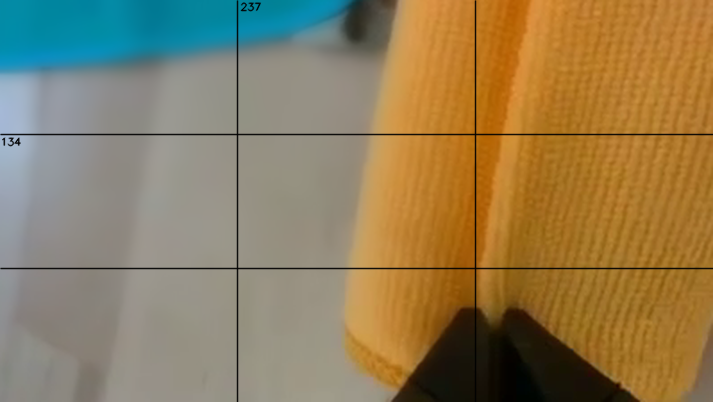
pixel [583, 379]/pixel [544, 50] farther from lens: pixel [544, 50]
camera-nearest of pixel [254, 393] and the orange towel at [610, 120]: the orange towel at [610, 120]
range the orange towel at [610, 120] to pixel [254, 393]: 13.0 cm
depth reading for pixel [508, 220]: 10.5 cm
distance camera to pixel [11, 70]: 21.4 cm
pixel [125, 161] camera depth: 19.2 cm
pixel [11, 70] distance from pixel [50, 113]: 2.3 cm
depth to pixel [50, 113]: 20.6 cm
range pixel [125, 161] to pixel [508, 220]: 13.3 cm
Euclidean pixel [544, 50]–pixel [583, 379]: 6.0 cm
